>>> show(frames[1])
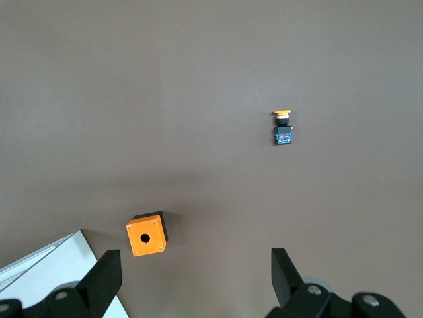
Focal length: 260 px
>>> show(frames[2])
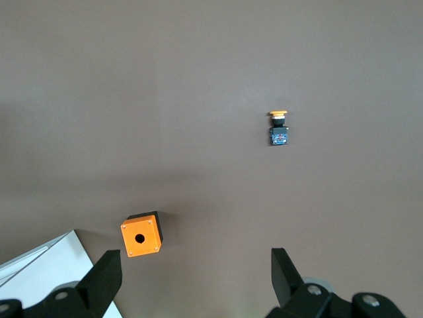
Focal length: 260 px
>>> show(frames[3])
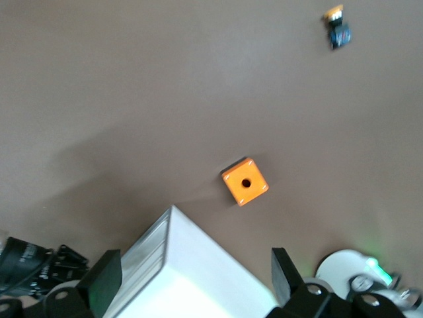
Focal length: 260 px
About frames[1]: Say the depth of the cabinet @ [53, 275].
~48.4 centimeters
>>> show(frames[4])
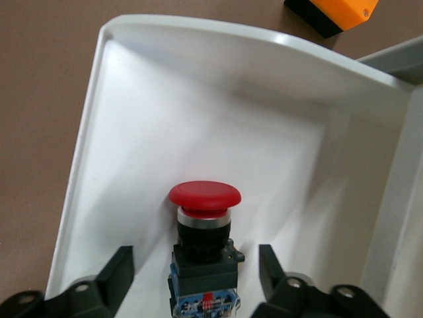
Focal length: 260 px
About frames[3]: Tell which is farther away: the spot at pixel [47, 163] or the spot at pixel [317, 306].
the spot at pixel [47, 163]
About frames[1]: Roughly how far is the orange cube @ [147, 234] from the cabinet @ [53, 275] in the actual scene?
~18.7 centimeters
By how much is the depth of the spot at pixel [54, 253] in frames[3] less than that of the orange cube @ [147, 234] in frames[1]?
16.1 centimeters
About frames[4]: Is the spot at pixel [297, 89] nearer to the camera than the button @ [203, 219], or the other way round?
the button @ [203, 219]
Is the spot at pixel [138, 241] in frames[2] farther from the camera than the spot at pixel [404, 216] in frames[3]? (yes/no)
no
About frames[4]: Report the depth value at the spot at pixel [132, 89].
~13.6 centimeters
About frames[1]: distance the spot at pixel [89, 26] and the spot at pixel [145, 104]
~21.6 centimeters
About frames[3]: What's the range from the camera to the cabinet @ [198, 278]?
~37.9 centimeters
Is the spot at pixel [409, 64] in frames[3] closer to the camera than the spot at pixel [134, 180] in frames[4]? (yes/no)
no
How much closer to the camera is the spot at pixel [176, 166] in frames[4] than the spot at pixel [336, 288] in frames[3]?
44.1 centimeters
